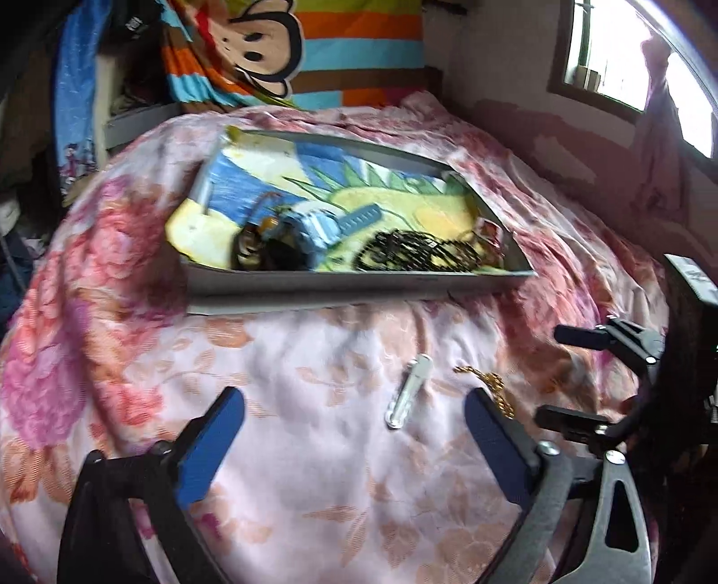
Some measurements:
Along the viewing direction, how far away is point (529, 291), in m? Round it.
Approximately 0.27 m
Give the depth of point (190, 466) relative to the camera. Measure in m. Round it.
Approximately 0.06 m
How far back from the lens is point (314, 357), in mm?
Approximately 171 mm
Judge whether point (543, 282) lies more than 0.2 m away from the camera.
Yes
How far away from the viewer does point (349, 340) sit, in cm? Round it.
Approximately 19 cm
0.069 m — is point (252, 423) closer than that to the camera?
No
